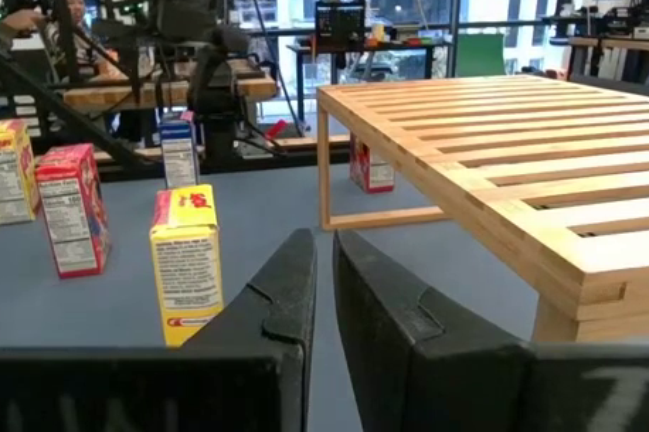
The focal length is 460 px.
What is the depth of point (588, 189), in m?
0.209
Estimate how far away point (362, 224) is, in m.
0.558
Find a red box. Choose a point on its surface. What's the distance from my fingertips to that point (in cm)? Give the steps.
Where the fingertips would meet: pixel (331, 257), depth ≈ 10.9 cm
Red box: pixel (65, 167), depth ≈ 43.5 cm
Forward = object depth - fingertip depth = 43.5 - 10.9 = 32.6 cm
Right of the fingertips ≈ -21.9 cm
Down from the fingertips ≈ -2.9 cm
Distance = sqrt(forward^2 + right^2 + down^2) = sqrt(32.6^2 + (-21.9)^2 + (-2.9)^2) = 39.4 cm
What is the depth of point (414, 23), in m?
4.167
